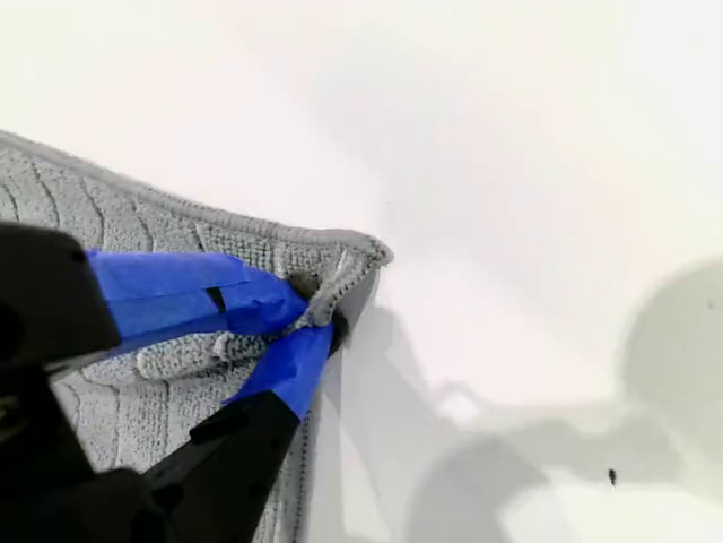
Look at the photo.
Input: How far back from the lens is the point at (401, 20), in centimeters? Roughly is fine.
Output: 12 cm
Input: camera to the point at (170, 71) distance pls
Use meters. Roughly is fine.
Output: 0.15 m
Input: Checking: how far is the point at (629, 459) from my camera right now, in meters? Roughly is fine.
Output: 0.12 m
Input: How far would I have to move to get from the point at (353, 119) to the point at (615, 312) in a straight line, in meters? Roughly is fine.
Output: 0.08 m
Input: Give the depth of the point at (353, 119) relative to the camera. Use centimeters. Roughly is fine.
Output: 13 cm
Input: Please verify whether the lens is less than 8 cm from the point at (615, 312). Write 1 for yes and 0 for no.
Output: 0
